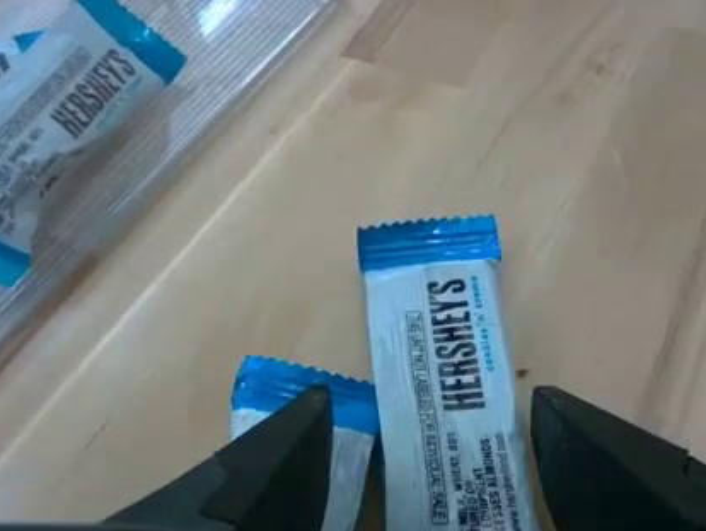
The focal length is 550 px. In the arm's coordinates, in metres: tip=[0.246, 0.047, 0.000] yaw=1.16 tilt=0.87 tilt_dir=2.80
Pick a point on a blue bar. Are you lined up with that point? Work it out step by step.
Blue bar: pixel (445, 410)
Spot straight below the gripper: (434, 409)
Gap right in the picture ≈ 0.002 m
Gap up in the picture ≈ 0.001 m
Picture right, in the arm's axes = (cos(yaw), sin(yaw)) = (cos(1.16), sin(1.16)) = (0.399, 0.917)
Picture up, in the arm's axes = (-sin(yaw), cos(yaw)) = (-0.917, 0.399)
Move = gap right * picture right + gap up * picture up = 0.002 * (0.399, 0.917) + 0.001 * (-0.917, 0.399) = (0.000, 0.002) m
Goal = tip + move = (0.246, 0.047) + (0.000, 0.002) = (0.246, 0.049) m
Distance to move = sqrt(0.000^2 + 0.002^2) = 0.002 m
Lined up (within 0.02 m)? 0.002 < 0.02, so yes
